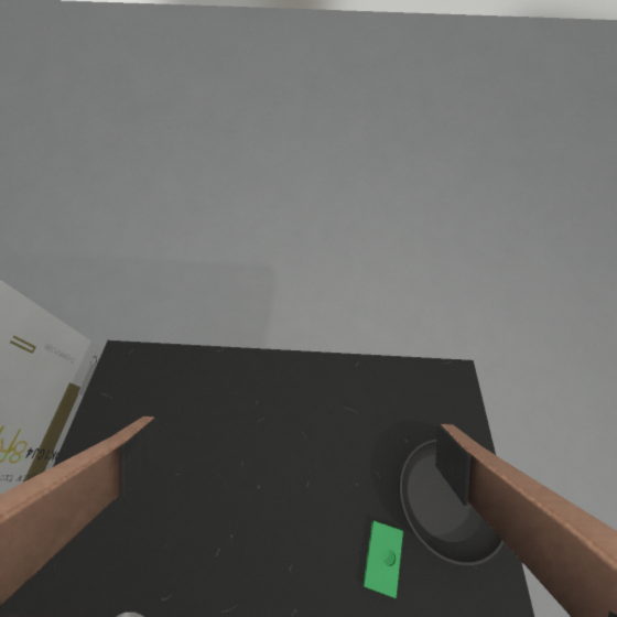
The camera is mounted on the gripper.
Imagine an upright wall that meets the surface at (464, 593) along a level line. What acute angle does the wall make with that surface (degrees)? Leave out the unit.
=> 90
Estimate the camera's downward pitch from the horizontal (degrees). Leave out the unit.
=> 59
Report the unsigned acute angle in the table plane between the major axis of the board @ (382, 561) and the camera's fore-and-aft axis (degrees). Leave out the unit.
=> 15
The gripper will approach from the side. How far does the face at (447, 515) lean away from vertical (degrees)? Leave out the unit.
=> 90
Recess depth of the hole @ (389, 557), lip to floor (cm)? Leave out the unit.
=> 0.6
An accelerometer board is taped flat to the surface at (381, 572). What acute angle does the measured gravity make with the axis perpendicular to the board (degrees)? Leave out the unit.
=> 0
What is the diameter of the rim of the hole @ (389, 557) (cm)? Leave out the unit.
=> 1.6
